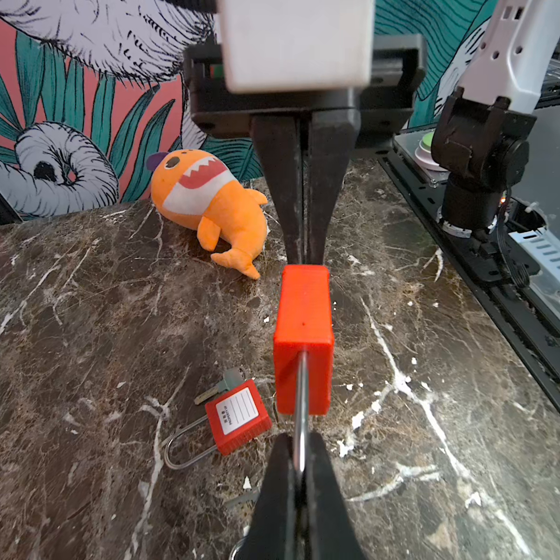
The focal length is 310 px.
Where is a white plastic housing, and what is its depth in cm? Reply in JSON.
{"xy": [295, 45], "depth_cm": 6.1}
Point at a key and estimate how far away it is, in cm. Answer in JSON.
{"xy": [233, 378], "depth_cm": 30.5}
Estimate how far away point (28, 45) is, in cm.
47.6
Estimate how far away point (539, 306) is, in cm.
32.4
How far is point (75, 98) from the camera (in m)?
0.53
